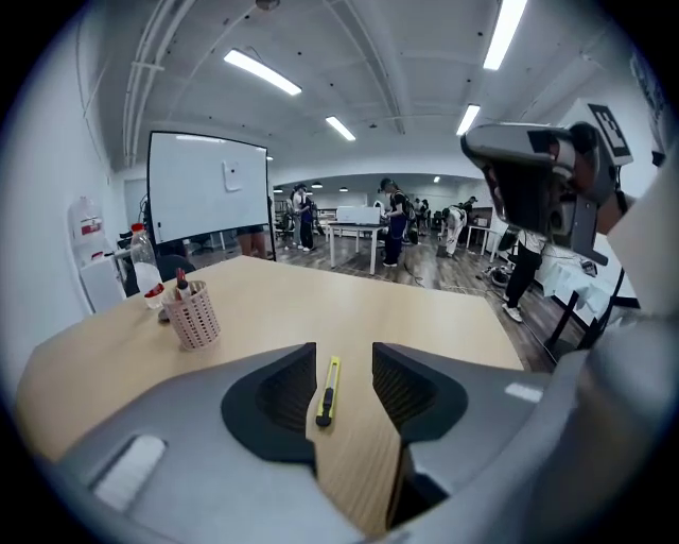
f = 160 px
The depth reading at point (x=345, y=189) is 504 cm.
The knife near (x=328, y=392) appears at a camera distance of 16 cm.
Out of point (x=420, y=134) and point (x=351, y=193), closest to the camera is point (x=420, y=134).
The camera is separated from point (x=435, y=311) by 32 cm.
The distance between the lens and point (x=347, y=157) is 422 cm.
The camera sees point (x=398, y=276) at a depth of 238 cm.
